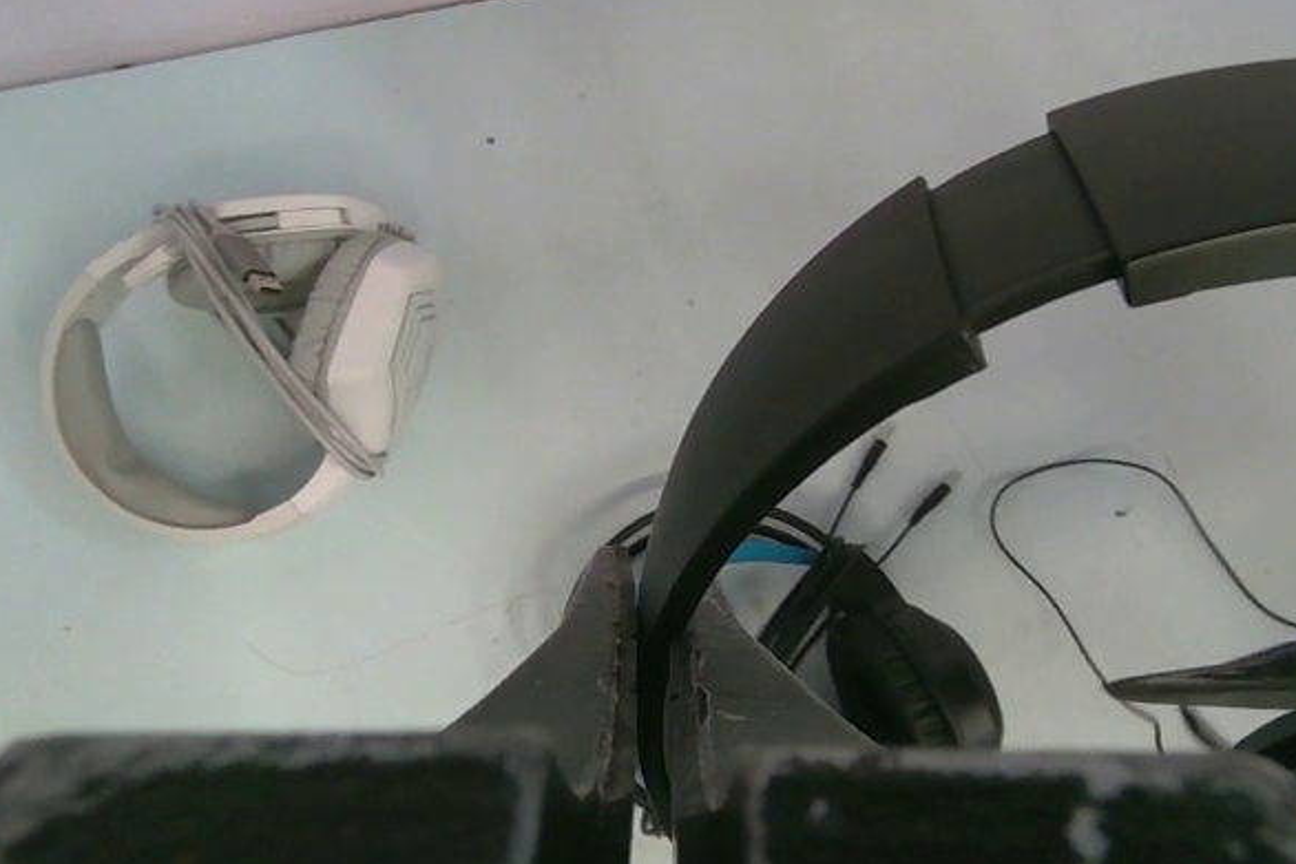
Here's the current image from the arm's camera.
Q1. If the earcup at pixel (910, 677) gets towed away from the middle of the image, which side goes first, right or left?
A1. right

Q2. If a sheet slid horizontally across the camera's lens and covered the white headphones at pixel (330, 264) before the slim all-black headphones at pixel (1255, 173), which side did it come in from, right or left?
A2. left

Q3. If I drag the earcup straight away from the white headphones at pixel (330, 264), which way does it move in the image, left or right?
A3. right

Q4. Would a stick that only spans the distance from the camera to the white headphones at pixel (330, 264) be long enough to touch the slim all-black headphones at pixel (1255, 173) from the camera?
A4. yes

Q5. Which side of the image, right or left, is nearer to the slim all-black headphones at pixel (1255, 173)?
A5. right

